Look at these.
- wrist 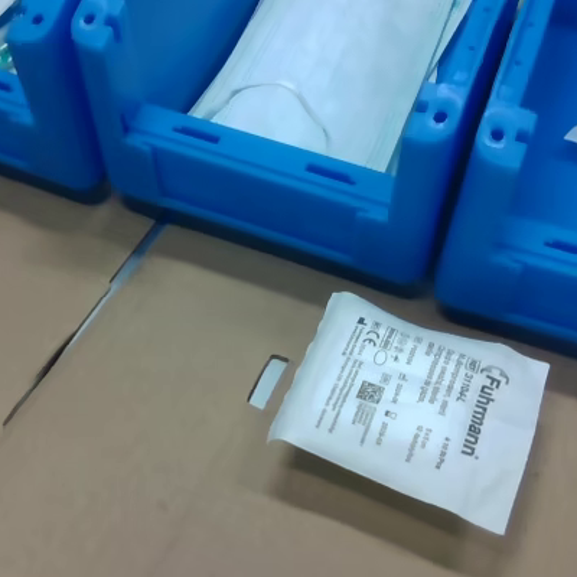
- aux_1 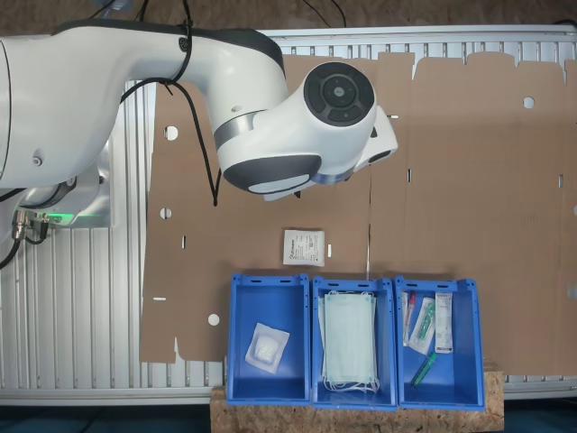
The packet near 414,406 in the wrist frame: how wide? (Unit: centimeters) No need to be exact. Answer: ~9cm
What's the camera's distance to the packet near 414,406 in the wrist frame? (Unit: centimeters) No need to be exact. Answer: ~31cm
